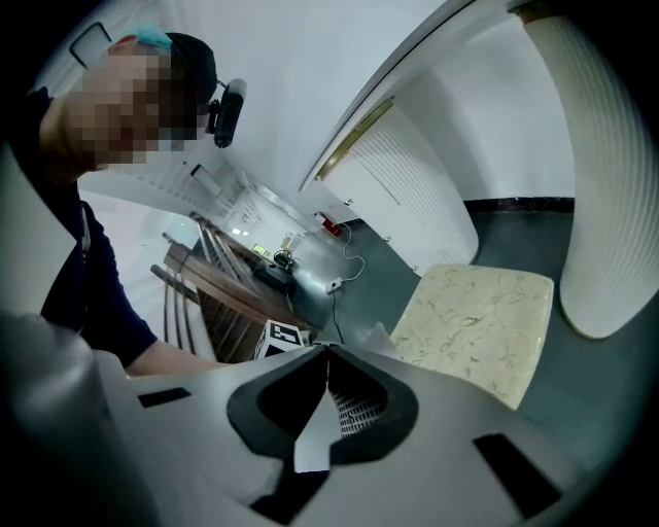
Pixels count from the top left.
The depth at the surface at (267, 312) is 102.9 cm.
The picture puts the surface at (464, 355) at a depth of 16.3 cm.
The distance from the camera to the surface at (313, 268) is 219.0 cm.
Measured from the camera, the farther of the surface at (208, 246) and the surface at (420, 329) is the surface at (208, 246).
The surface at (312, 134) has a depth from the camera of 79.6 cm.
The depth of the surface at (361, 184) is 43.4 cm.
